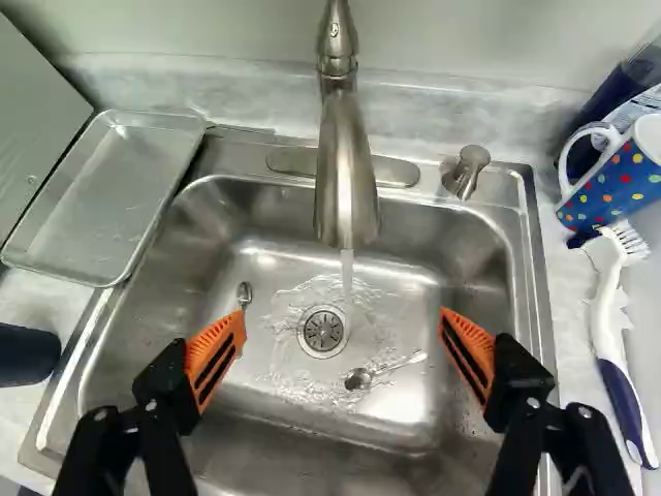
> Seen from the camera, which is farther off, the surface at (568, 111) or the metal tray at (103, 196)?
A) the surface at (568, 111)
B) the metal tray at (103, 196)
B
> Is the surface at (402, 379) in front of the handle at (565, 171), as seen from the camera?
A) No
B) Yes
A
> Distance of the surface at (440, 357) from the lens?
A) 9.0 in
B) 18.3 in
B
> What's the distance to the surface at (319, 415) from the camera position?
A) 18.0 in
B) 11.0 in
A
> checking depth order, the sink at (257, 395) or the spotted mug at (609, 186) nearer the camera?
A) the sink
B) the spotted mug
B
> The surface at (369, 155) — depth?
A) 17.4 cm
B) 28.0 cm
A
